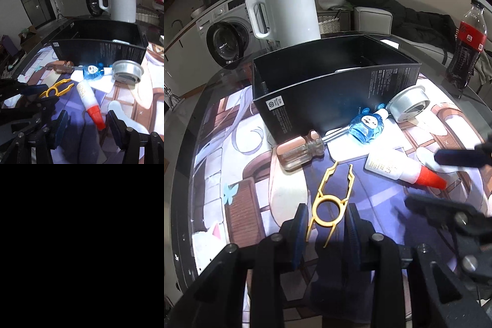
Q: How far off is the spot at pixel [73, 144] from whoever took this picture?
A: 0.116 metres
Q: What's the depth of the glue bottle at [87, 96] in this frame?
A: 0.132 metres
Q: What is the distance between the glue bottle at [87, 96] and the spot at pixel [44, 34], measured point to point?
A: 1.994 metres
Q: Depth to the spot at pixel [27, 50], please.
A: 1.221 metres
Q: Estimate the distance from the camera to the spot at pixel [71, 150].
A: 0.110 metres
Q: What distance separates the spot at pixel [107, 76] from the spot at pixel [73, 144]?
A: 0.134 metres
Q: Based on this photo, what's the distance between the spot at pixel [71, 150] and the spot at pixel [27, 50]?
A: 1.563 metres
